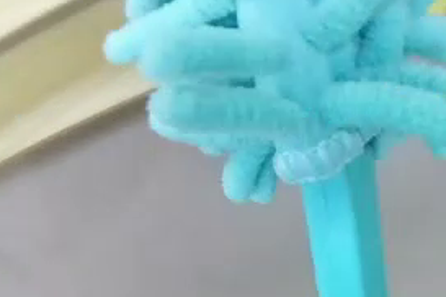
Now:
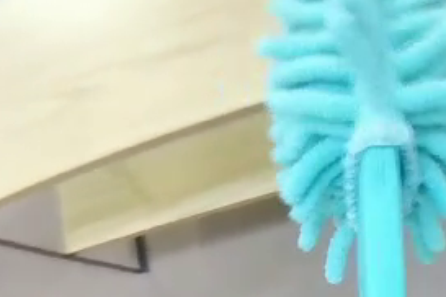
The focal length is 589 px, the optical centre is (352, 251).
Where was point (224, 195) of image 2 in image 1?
[37, 125]
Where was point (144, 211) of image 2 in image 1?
out of view
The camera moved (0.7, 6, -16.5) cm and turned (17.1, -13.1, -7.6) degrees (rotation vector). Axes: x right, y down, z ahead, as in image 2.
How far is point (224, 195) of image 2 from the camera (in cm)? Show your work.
Same point in image 1: (37, 125)
Lens distortion: too large to triangulate
Estimated depth ≈ 55.0 cm
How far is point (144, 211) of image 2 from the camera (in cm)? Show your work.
Same point in image 1: out of view, so can't triangulate
Estimated depth ≈ 56.6 cm
